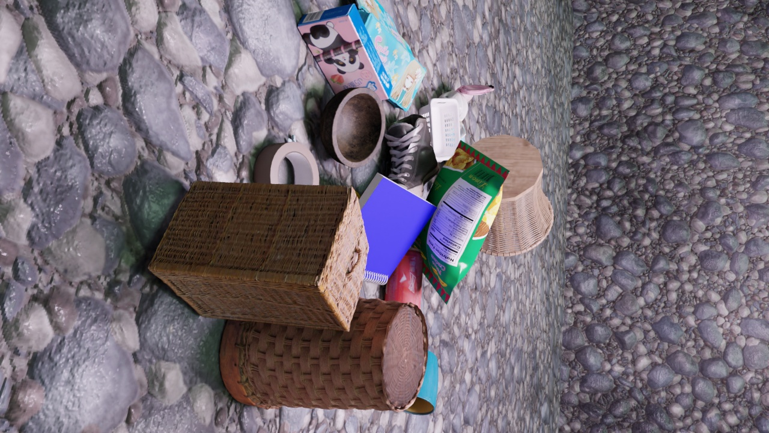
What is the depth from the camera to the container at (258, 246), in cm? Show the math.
Edge pixels: (155, 247), (365, 268)
Real span parallel to the image plane ≈ 22.1 cm
Span in the image = √((365 − 155)² + (268 − 247)²) = 211 px
Focal length ≈ 550 px
Distance = focal length × real span ÷ span in the image = 550 × 22.1 ÷ 211 = 57.6 cm
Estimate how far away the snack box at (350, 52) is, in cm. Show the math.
Edge pixels: (339, 6), (382, 100)
Real span parallel to the image plane ≈ 15.6 cm
Span in the image = √((382 − 339)² + (100 − 6)²) = 103 px
Distance = focal length × real span ÷ span in the image = 550 × 15.6 ÷ 103 = 83.3 cm
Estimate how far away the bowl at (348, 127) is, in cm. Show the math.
Edge pixels: (352, 88), (352, 168)
Real span parallel to the image plane ≈ 12.3 cm
Span in the image = 168 − 88 = 80 px
Distance = focal length × real span ÷ span in the image = 550 × 12.3 ÷ 80 = 84.6 cm
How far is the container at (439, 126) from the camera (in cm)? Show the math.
Edge pixels: (432, 98), (453, 155)
Real span parallel to the image plane ≈ 12.9 cm
Span in the image = √((453 − 432)² + (155 − 98)²) = 61 px
Distance = focal length × real span ÷ span in the image = 550 × 12.9 ÷ 61 = 116.3 cm
